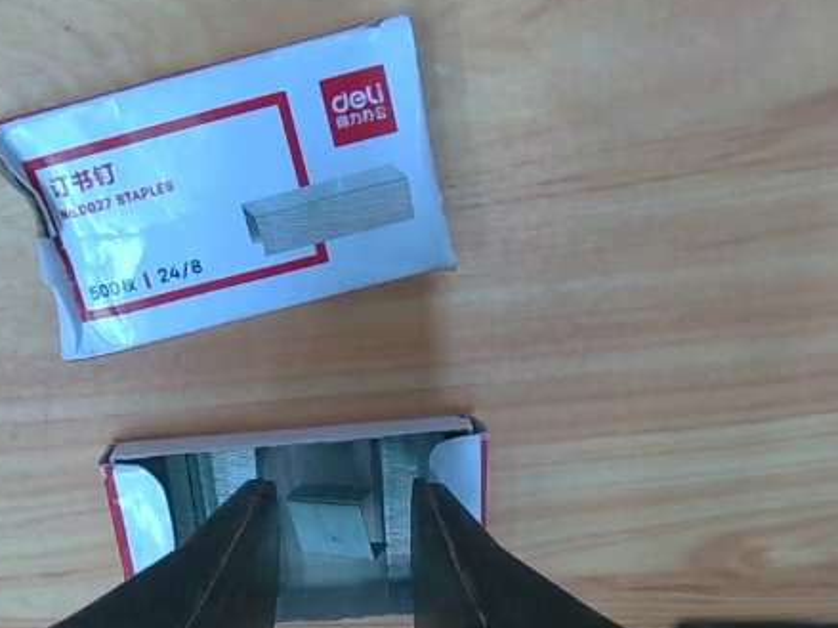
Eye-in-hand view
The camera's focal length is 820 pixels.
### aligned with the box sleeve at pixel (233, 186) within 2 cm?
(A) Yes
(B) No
(B) No

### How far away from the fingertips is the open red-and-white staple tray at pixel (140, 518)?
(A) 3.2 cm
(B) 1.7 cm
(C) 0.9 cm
(A) 3.2 cm

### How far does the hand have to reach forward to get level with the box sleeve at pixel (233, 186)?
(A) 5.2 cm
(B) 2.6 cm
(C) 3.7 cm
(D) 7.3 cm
(B) 2.6 cm

